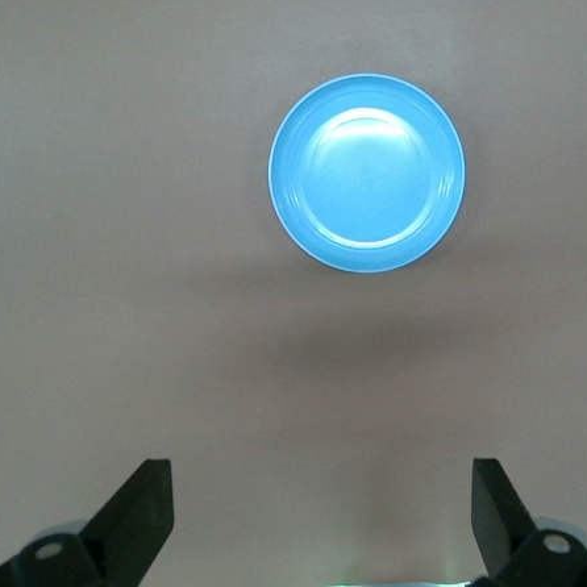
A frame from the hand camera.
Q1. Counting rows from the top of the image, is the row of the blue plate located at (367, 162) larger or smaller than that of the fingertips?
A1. smaller

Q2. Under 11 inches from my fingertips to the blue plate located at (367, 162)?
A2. no

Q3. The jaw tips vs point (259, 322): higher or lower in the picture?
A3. lower

